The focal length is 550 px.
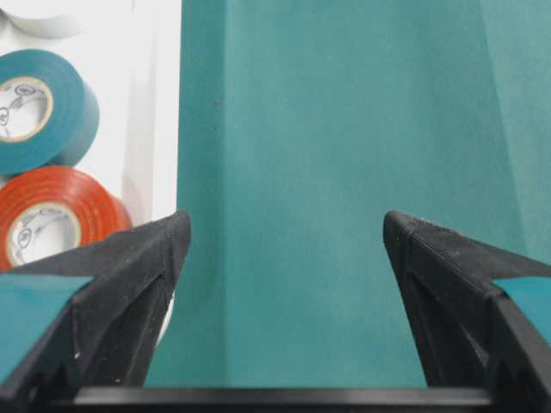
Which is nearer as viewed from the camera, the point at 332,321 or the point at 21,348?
the point at 21,348

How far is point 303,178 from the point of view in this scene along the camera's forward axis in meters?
0.28

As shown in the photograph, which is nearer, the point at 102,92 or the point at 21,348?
the point at 21,348

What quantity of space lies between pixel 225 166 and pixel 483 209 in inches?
5.02

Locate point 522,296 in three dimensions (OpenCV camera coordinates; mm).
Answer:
(43, 16, 91)

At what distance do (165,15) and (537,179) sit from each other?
0.639ft

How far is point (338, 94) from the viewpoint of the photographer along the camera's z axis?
11.31 inches

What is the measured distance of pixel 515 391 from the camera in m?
0.08

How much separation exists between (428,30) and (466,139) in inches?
2.58

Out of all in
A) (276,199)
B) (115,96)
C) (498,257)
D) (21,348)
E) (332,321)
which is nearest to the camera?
(21,348)

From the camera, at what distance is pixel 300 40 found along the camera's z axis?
300mm

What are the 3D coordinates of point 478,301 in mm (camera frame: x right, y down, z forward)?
(37, 17, 95)

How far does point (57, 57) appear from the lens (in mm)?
290

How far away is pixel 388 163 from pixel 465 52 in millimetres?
75

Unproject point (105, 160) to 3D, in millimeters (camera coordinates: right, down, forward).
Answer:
(-86, -22, 291)

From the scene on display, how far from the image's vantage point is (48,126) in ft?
0.91

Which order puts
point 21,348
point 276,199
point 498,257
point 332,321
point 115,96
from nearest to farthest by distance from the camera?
1. point 21,348
2. point 498,257
3. point 332,321
4. point 276,199
5. point 115,96

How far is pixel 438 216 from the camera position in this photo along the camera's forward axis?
0.26 meters

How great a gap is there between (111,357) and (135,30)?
233 mm

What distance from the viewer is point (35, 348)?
0.283 feet

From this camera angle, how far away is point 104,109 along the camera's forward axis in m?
0.30

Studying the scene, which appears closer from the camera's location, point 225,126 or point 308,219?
point 308,219

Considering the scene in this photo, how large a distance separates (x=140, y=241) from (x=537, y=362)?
0.09m
